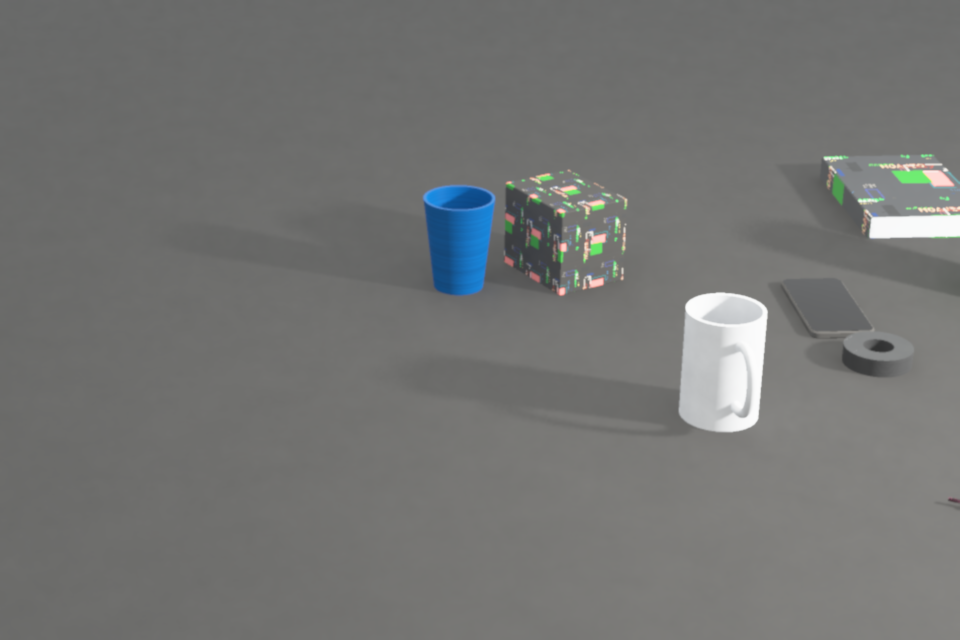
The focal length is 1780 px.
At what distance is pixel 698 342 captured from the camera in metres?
1.679

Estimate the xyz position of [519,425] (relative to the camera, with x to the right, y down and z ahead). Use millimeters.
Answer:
(38, 101, 1711)

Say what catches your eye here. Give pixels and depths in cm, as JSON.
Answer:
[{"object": "cup", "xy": [458, 236], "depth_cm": 195.3}]

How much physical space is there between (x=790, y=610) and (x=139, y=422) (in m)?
0.652

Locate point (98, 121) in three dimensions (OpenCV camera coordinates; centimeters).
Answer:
(-54.3, -28.2, 253.3)

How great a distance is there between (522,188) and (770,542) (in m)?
0.637

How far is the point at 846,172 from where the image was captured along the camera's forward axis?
7.529 ft

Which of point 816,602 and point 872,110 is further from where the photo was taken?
point 872,110

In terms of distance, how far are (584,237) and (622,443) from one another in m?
0.368

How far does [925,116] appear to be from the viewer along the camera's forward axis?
2608 mm

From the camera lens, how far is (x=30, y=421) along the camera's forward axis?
1.704 metres

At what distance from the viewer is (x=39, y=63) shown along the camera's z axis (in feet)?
9.156

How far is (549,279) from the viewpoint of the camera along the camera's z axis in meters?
2.005

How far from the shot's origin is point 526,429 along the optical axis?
1.703m

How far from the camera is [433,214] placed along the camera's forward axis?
1.952 meters

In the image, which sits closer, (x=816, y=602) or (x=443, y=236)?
(x=816, y=602)

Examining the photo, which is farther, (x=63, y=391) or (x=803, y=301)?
(x=803, y=301)

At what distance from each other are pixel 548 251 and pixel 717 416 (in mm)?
372
